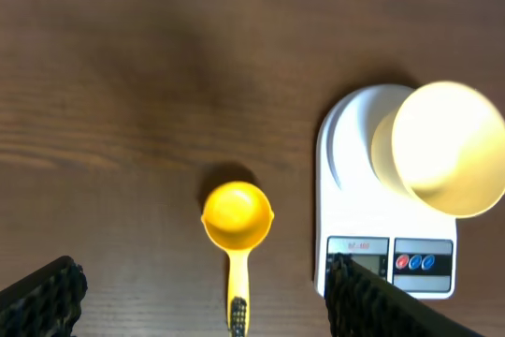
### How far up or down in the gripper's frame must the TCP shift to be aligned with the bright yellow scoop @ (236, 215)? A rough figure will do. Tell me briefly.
Shift 11 centimetres down.

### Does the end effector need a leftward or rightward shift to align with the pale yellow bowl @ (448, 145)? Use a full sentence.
With respect to the fingers, the pale yellow bowl @ (448, 145) is located on the right.

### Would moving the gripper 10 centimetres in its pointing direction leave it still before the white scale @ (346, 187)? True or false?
true

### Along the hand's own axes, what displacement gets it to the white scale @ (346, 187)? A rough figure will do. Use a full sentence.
The gripper should go 13 centimetres to the right, 7 centimetres down and 19 centimetres forward.

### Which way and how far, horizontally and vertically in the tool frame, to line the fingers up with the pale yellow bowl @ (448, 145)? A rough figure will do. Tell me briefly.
Shift 23 centimetres to the right and 4 centimetres down.

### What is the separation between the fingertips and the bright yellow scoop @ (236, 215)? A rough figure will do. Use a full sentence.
The distance separating the bright yellow scoop @ (236, 215) from the fingertips is 22 centimetres.

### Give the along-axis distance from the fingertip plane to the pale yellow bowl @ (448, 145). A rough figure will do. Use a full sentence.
Only counting the approach direction, the pale yellow bowl @ (448, 145) is forward of the fingertip plane by 20 centimetres.

